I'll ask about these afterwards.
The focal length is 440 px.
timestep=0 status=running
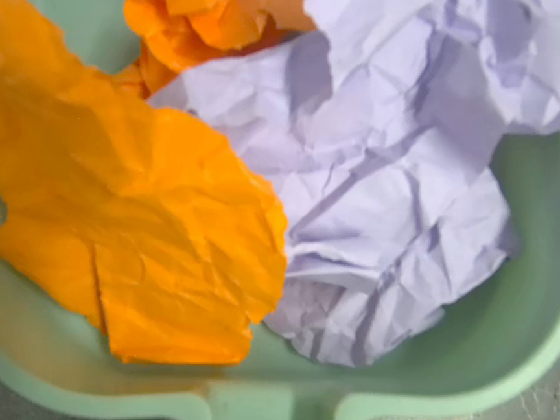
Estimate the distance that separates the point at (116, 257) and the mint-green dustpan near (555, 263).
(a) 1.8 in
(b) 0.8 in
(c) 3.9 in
c
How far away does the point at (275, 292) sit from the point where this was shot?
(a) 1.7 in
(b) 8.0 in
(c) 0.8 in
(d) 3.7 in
d
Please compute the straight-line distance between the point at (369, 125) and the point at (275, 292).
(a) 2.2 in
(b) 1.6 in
b
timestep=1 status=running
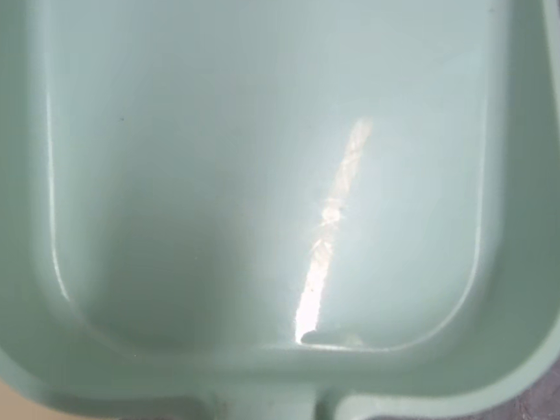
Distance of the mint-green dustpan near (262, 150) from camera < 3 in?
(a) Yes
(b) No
b
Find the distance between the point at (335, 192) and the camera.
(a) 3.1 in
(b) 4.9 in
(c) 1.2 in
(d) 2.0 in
b
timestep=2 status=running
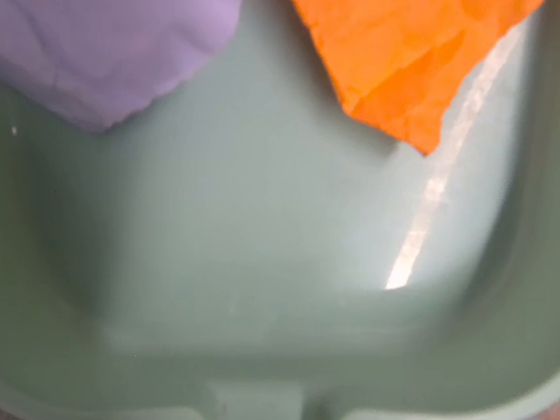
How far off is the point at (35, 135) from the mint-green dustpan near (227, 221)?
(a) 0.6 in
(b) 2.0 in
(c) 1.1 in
b
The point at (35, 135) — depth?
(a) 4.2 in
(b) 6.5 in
a
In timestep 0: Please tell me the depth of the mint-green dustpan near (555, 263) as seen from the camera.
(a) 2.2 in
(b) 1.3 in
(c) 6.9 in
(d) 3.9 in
d
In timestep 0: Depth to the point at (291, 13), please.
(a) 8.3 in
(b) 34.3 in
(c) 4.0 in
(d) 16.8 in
c
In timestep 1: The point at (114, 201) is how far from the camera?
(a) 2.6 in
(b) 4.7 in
b
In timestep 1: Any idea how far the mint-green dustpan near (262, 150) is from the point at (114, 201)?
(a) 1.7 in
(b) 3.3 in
a
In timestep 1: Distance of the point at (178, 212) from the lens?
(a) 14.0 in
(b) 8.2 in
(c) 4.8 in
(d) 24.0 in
c
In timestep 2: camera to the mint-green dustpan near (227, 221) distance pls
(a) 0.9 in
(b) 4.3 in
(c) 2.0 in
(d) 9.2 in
b
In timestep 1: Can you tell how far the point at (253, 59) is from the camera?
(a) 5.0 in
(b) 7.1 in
a
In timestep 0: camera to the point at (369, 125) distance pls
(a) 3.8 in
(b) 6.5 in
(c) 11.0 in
a
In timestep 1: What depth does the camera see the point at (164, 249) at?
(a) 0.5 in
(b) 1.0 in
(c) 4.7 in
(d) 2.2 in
c
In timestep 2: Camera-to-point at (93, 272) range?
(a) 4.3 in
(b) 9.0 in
a
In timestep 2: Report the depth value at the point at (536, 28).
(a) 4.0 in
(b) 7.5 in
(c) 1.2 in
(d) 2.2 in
a
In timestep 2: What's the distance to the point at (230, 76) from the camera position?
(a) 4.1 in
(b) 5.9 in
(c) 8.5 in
a
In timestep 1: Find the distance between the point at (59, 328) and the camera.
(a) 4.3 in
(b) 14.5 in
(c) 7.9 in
a
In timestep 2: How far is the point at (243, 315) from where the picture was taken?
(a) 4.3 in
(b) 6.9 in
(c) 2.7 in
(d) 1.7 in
a
